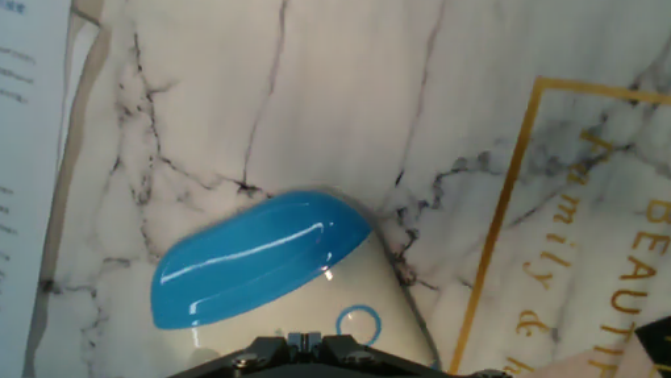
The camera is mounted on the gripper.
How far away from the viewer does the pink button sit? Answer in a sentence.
I can't see the pink button here.

Give a pixel on the ringed button, and its distance along the optical axis in cm.
(358, 324), 34.9 cm

